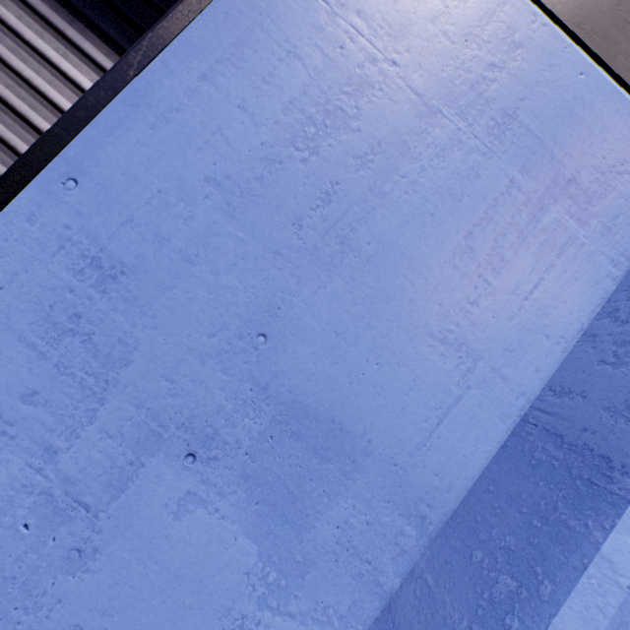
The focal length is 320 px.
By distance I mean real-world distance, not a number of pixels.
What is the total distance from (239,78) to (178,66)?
0.22m

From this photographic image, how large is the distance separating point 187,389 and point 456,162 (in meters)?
1.35

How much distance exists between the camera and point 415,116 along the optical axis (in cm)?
126

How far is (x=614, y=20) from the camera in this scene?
4.48ft

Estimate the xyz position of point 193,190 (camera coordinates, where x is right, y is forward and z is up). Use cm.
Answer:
(-45, 116, 46)

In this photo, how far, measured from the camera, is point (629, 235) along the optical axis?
1330mm

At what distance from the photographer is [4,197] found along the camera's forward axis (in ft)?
3.56

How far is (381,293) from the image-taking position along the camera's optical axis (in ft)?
3.98

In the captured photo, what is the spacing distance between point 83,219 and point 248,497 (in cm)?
115

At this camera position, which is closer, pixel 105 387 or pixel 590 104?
pixel 105 387

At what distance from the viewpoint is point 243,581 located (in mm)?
1118

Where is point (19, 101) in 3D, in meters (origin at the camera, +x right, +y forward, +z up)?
(-1.34, 1.42, 0.96)

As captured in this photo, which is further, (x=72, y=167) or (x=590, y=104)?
(x=590, y=104)

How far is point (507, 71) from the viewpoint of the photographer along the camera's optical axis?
1.30 metres

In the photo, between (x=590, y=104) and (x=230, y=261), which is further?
(x=590, y=104)

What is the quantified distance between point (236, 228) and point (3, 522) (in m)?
1.26

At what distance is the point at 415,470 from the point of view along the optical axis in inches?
47.1

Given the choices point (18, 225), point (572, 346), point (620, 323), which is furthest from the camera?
point (572, 346)

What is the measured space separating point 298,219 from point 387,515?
1161 mm

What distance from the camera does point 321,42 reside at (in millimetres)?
1229

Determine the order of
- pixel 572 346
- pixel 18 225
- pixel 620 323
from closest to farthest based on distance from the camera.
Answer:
pixel 18 225, pixel 620 323, pixel 572 346

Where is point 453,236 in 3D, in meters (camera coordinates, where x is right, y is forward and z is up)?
(0.55, 1.25, 0.31)

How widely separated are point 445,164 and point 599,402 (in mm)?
1003
